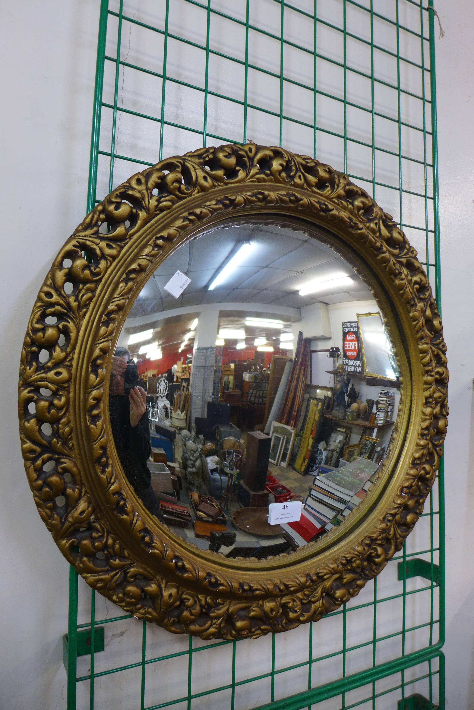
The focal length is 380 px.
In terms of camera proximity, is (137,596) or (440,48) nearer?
(137,596)

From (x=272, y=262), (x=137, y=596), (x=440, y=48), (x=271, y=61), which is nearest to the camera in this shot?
(x=137, y=596)

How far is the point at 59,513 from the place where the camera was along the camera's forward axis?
1.72 feet

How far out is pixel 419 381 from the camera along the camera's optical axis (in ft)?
2.58

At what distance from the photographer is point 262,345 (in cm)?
65

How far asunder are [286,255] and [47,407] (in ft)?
1.52

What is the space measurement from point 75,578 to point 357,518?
51cm

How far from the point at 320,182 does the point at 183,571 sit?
712mm

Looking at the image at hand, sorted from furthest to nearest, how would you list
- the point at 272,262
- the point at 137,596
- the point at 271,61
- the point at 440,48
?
the point at 440,48
the point at 271,61
the point at 272,262
the point at 137,596

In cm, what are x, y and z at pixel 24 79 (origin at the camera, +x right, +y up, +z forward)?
(-35, 45, 61)

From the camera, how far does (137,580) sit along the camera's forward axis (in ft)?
1.89

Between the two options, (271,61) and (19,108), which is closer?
(19,108)

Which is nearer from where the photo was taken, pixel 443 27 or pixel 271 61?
pixel 271 61

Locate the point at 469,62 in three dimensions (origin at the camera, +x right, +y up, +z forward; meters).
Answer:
(0.65, 0.82, 1.06)

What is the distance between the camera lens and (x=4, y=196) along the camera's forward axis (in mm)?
599

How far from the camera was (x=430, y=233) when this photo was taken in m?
0.98

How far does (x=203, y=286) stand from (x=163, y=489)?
1.09 feet

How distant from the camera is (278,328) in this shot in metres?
0.66

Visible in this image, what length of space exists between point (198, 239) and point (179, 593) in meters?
0.57

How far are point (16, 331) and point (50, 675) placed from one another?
57 cm

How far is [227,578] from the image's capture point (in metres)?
0.61

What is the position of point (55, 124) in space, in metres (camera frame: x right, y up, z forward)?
(-0.30, 0.39, 0.63)

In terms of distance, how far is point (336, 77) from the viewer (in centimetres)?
87
